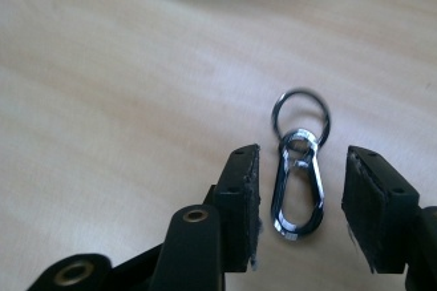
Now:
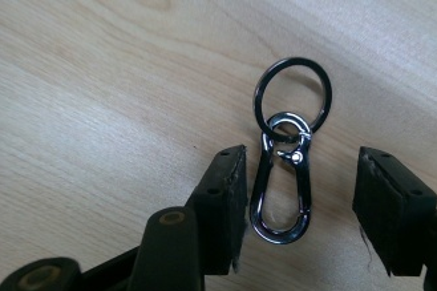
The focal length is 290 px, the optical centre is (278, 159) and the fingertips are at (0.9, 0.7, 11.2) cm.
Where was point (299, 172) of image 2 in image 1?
[310, 178]
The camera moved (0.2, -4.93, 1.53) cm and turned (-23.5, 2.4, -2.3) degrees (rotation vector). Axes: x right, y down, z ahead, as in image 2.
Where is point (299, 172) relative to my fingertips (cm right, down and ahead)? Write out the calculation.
Same point in image 1: (310, 178)
Lens distortion: small
Corrected for the turn = (310, 178) rotated by (23.5, -2.4, 2.3) degrees = (301, 56)
Disparity in y = 56 - 172 = -116 px
Pixels from centre = 56 - 159 = -103 px
Depth = (focal length · move down - pixels from centre · move ahead) / disparity = (290 · (-4.93) - (-103) · 1.53) / (-116) = (-1429.7 - (-157.59)) / (-116) = -1272.11 / (-116) = 11.0 cm
Right of the camera = (x - centre x) · depth / focal length = (299 - 278) · 11.0 / 290 = 0.8 cm
Down from the camera = (y - centre y) · depth / focal length = (172 - 159) · 11.0 / 290 = 0.5 cm
From the fingertips = (right, down, depth) - fingertips = (0.8, 0.5, 11.0) - (0.9, 0.7, 11.2) = (-0.1, -0.2, -0.2) cm
Between the fingers? yes
